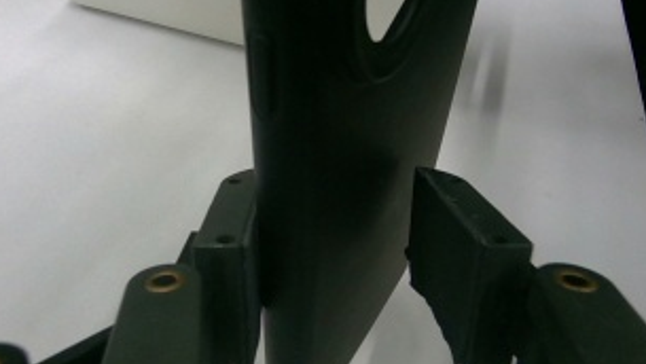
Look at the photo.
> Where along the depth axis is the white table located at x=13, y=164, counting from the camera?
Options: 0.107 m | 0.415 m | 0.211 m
0.211 m
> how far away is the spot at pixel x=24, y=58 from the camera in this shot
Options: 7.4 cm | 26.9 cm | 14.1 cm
26.9 cm
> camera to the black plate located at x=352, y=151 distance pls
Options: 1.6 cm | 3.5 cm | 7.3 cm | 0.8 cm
7.3 cm
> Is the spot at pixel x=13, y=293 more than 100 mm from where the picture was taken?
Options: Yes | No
Yes
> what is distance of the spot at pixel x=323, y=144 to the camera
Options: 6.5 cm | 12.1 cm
6.5 cm
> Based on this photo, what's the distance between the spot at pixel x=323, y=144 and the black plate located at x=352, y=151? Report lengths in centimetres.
1.0 cm
